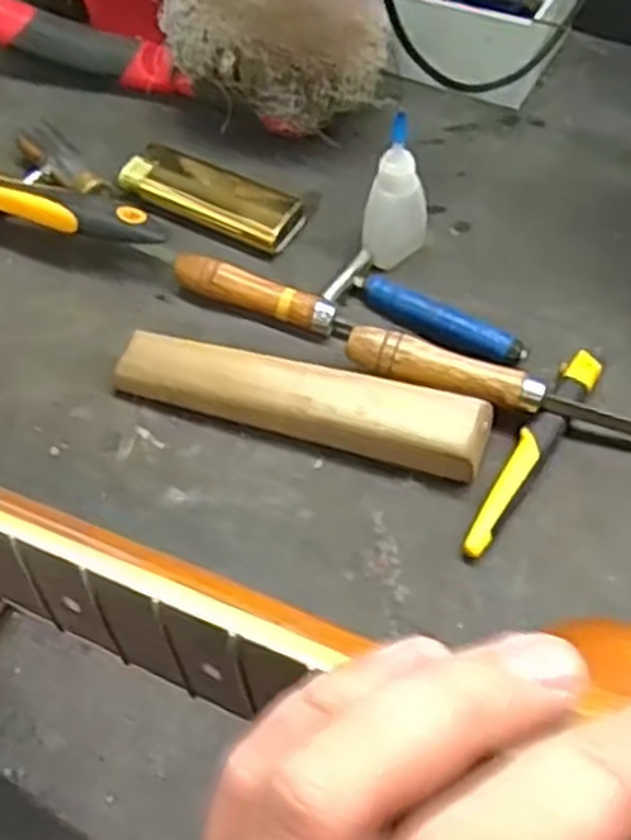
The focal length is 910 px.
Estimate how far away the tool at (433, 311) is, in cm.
45.8
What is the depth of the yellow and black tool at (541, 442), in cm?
41.0
